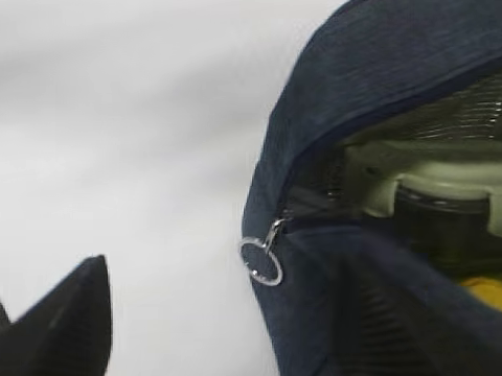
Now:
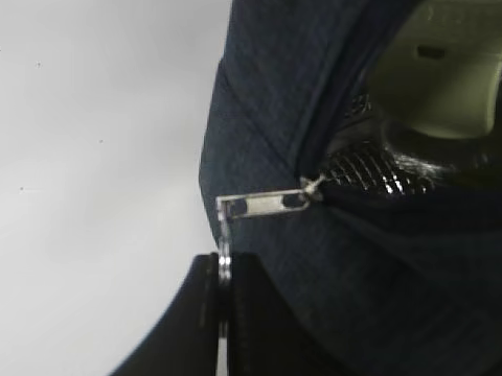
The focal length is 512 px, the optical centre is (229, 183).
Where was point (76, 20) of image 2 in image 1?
[172, 111]
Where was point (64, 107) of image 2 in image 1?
[156, 163]
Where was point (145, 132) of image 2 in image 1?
[203, 185]
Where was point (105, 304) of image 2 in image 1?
[163, 279]
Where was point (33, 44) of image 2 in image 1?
[143, 122]
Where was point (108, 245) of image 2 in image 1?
[170, 247]
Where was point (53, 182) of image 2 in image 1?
[144, 206]
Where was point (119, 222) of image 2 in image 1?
[179, 235]
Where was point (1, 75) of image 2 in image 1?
[121, 139]
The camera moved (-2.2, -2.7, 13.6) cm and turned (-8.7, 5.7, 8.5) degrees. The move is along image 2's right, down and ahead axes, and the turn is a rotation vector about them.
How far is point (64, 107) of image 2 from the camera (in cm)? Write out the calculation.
In image 1: (156, 163)
Lens distortion: small
With the camera's turn undone = (156, 163) rotated by (8.7, -5.7, -8.5) degrees = (93, 98)
Parallax in x = 93 − 64 = 29 px
Pixels from centre = 93 − 229 = -136 px
Depth = (focal length × move right − pixels from centre × move ahead) / parallax = (512 × (-2.2) − (-136) × 13.6) / 29 = (-1126.4 − (-1849.6)) / 29 = 723.2 / 29 = 24.9 cm
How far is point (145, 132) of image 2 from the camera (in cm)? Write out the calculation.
In image 1: (203, 185)
Lens distortion: small
With the camera's turn undone = (203, 185) rotated by (8.7, -5.7, -8.5) degrees = (146, 114)
Parallax in y = 114 − 132 = -18 px
Pixels from centre = 114 − 183 = -69 px
Depth = (focal length × move down − pixels from centre × move ahead) / parallax = (512 × (-2.7) − (-69) × 13.6) / (-18) = (-1382.4 − (-938.4)) / (-18) = -444 / (-18) = 24.7 cm
